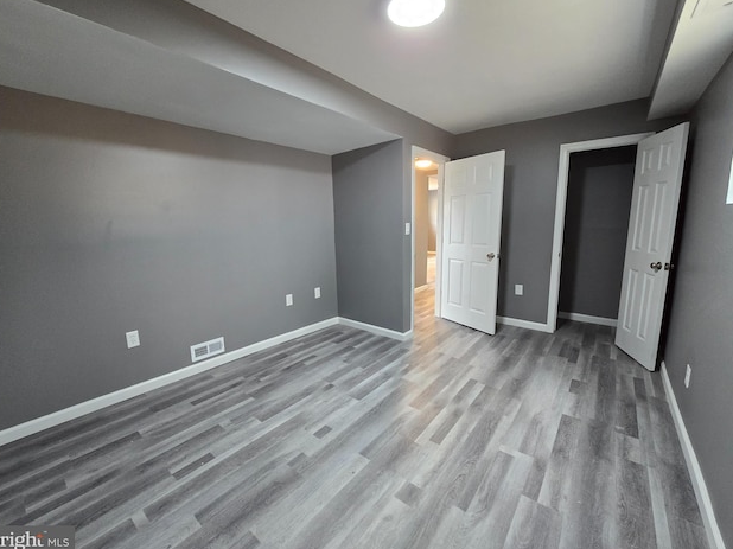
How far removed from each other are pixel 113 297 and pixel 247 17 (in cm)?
204

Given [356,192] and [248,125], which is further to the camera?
[356,192]

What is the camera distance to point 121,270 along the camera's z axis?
2.19 meters

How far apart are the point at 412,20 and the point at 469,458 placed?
239cm

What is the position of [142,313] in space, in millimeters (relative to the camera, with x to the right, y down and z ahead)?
(-1744, 302, 2318)

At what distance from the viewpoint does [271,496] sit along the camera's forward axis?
4.86ft

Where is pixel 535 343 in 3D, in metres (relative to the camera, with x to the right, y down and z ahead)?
(1.79, 0.73, 3.23)

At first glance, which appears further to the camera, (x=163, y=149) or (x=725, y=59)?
(x=163, y=149)

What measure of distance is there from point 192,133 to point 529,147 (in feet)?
11.2

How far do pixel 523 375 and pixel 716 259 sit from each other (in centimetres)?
144

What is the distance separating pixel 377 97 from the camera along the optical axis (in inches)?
103

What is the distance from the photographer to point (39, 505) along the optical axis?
1436mm

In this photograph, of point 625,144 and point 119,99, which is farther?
point 625,144

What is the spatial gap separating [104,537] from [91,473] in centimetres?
51

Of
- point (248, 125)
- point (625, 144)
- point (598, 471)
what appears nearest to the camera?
point (598, 471)

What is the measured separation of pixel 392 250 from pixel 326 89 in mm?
1644

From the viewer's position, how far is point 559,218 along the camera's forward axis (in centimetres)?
329

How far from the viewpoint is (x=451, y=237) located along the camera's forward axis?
12.3 ft

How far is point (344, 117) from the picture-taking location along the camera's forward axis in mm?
2345

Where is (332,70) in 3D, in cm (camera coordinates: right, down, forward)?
(-24, -146, 213)

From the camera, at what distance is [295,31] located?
66.4 inches

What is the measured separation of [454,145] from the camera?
3892 millimetres

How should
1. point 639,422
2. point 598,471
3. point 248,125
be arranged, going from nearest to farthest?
point 598,471
point 639,422
point 248,125
